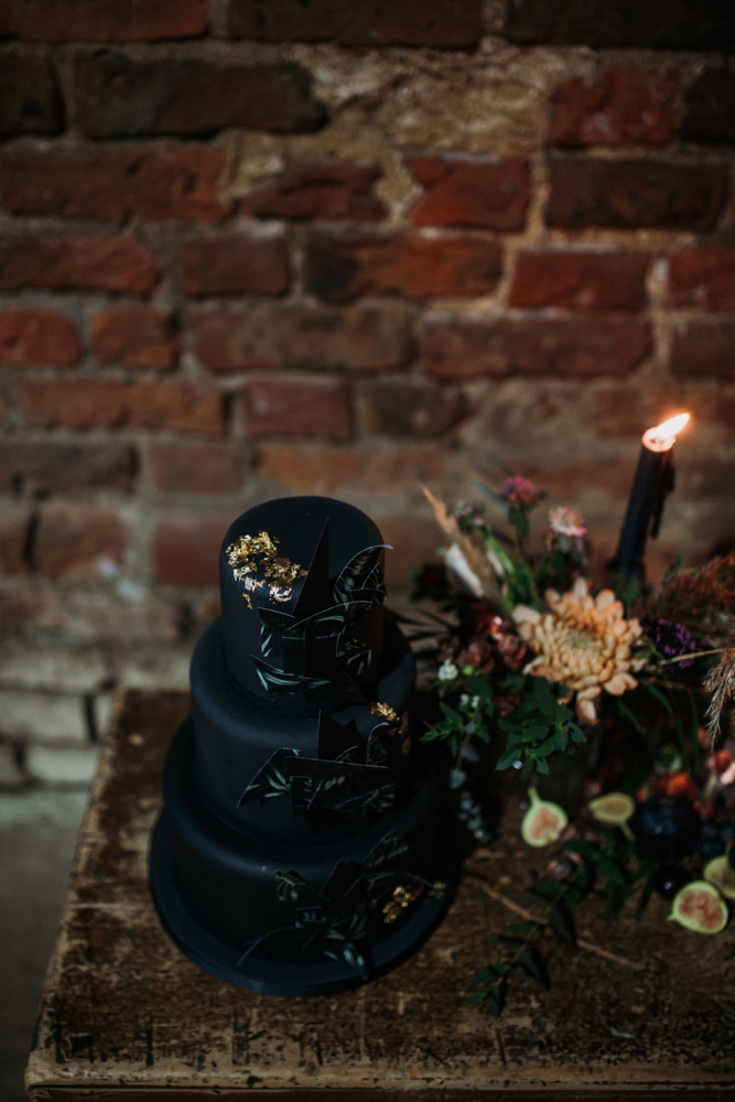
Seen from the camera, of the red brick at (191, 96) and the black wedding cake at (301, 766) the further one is the red brick.
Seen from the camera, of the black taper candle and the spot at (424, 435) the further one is the spot at (424, 435).
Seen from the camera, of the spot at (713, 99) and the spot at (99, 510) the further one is the spot at (99, 510).
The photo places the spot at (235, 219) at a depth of 988 millimeters.
